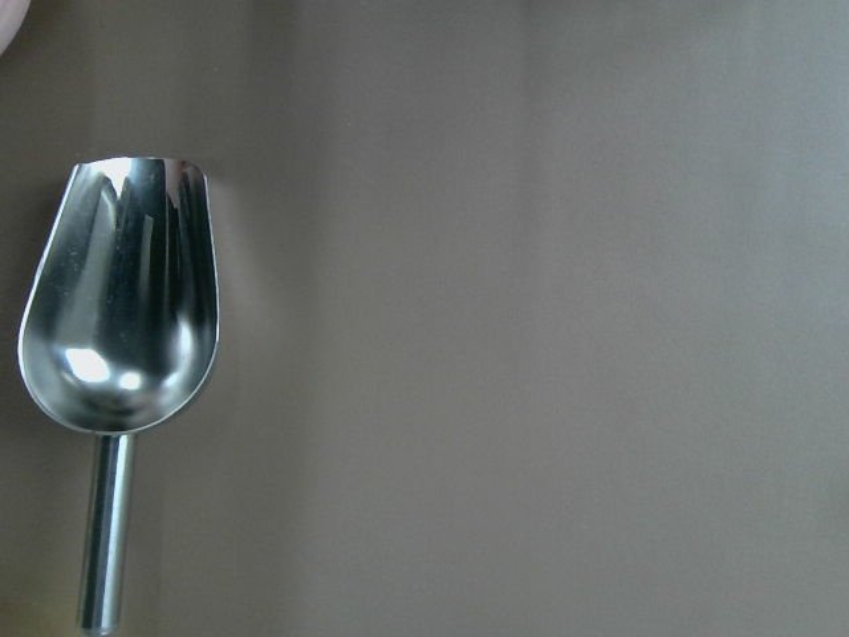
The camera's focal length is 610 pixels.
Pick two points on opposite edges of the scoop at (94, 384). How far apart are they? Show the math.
Actual size ≈ 8.0 cm
Endpoints: (17, 360), (178, 411)
Size in the image = √((178 - 17)² + (411 - 360)²) = 169 px
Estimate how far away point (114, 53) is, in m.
0.337
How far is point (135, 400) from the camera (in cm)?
31.5
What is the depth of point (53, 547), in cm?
34.6
